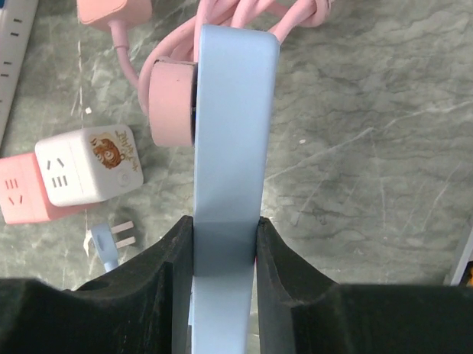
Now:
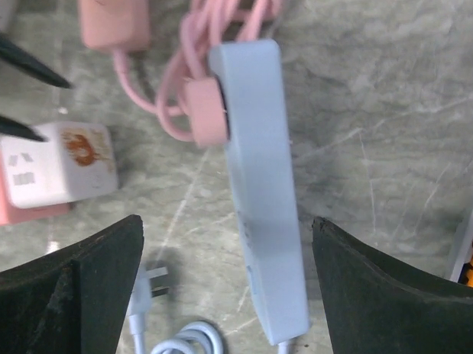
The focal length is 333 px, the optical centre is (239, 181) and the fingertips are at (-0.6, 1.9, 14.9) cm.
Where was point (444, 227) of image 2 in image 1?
[453, 224]
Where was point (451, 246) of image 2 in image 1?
[458, 241]
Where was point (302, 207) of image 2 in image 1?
[315, 202]
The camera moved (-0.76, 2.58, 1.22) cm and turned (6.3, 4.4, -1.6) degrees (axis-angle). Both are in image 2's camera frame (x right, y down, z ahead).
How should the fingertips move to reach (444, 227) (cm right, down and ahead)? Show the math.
Match in image 1: (453, 224)
Lens distortion: small
Corrected for the turn = (453, 224) rotated by (-6.3, -4.4, 1.6) degrees = (421, 265)
Shift in y = 265 - 227 = 38 px
Pixels from centre = 265 - 181 = 84 px
Depth = (focal length × move down - pixels from centre × move ahead) / shift = (333 × 2.58 - 84 × 1.22) / 38 = (859.14 - 102.48) / 38 = 756.66 / 38 = 19.9 cm
Right of the camera ≈ 12.4 cm
Down from the camera ≈ 2.8 cm
Offset = (right, down, depth) - fingertips = (12.4, 2.8, 19.9) - (-0.6, 1.9, 14.9) = (13.0, 0.9, 5.0) cm
Would the fingertips close on that exact spot? no
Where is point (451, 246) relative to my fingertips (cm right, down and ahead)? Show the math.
Match in image 1: (458, 241)
Lens distortion: small
Corrected for the turn = (458, 241) rotated by (-6.3, -4.4, 1.6) degrees = (426, 282)
Shift in y = 282 - 246 = 36 px
Pixels from centre = 282 - 181 = 101 px
Depth = (focal length × move down - pixels from centre × move ahead) / shift = (333 × 2.58 - 101 × 1.22) / 36 = (859.14 - 123.22) / 36 = 735.92 / 36 = 20.4 cm
Right of the camera ≈ 13.2 cm
Down from the camera ≈ 4.0 cm
Offset = (right, down, depth) - fingertips = (13.2, 4.0, 20.4) - (-0.6, 1.9, 14.9) = (13.8, 2.1, 5.5) cm
Would the fingertips close on that exact spot? no
